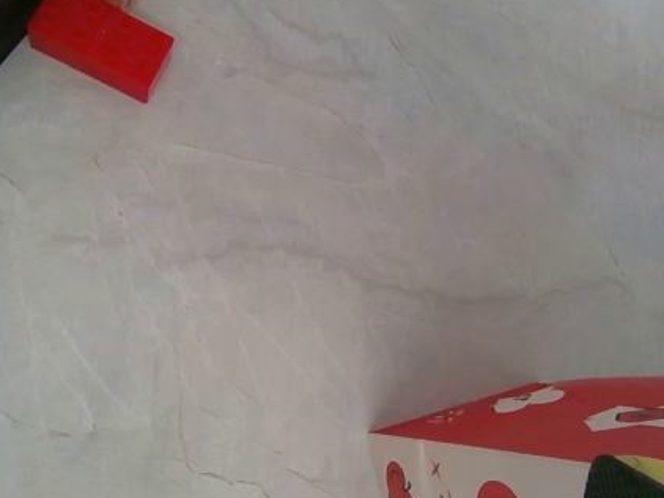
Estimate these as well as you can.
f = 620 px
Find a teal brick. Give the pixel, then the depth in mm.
I don't see any teal brick in this image.
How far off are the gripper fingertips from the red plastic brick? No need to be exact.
Approximately 264 millimeters.
